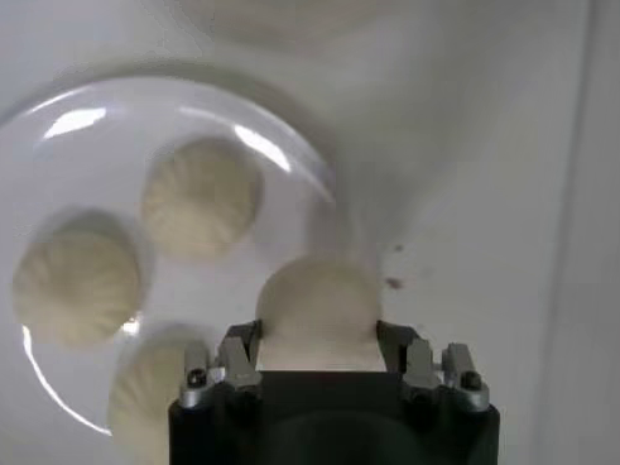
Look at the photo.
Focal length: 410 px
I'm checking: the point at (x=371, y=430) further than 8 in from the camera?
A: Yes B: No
B
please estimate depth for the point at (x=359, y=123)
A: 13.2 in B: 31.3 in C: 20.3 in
A
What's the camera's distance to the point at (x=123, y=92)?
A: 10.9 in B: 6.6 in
A
